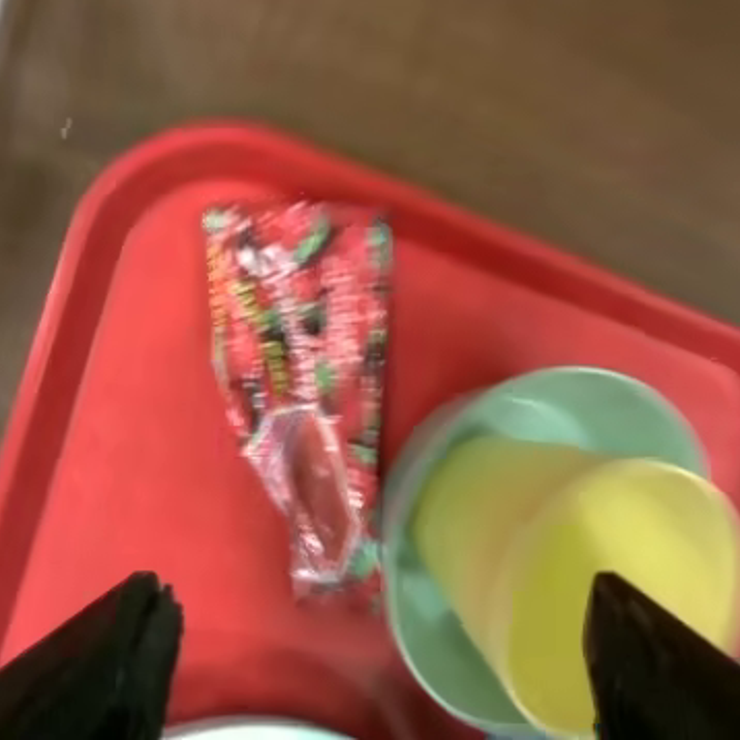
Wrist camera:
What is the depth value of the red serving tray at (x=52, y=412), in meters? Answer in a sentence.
Seen from the camera, the red serving tray at (x=52, y=412) lies at a depth of 0.199 m.
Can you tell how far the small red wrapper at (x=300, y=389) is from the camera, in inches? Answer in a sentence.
In this image, the depth of the small red wrapper at (x=300, y=389) is roughly 8.6 in.
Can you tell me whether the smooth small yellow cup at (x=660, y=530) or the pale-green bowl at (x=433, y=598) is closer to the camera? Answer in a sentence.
In the depth comparison of the smooth small yellow cup at (x=660, y=530) and the pale-green bowl at (x=433, y=598), the closer one is the smooth small yellow cup.
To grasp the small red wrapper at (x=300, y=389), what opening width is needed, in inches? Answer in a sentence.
The true width of the small red wrapper at (x=300, y=389) is 2.0 in.
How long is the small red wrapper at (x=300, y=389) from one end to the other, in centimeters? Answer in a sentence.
Lengthwise, the small red wrapper at (x=300, y=389) comes in at around 13.1 cm.
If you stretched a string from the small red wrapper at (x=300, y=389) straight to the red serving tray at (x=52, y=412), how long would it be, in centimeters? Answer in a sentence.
A string stretched from the small red wrapper at (x=300, y=389) to the red serving tray at (x=52, y=412) would measure 7.5 cm.
